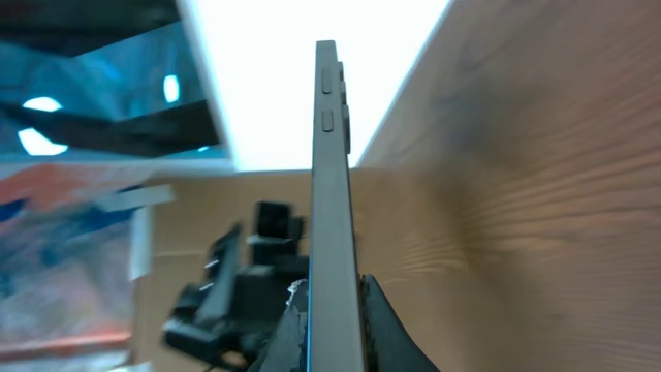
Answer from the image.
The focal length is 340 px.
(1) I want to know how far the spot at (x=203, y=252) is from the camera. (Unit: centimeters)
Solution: 90.1 cm
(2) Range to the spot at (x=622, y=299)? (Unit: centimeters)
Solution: 24.8 cm
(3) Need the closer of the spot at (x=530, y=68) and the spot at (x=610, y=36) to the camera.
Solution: the spot at (x=610, y=36)
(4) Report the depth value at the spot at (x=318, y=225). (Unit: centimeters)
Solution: 7.9 cm
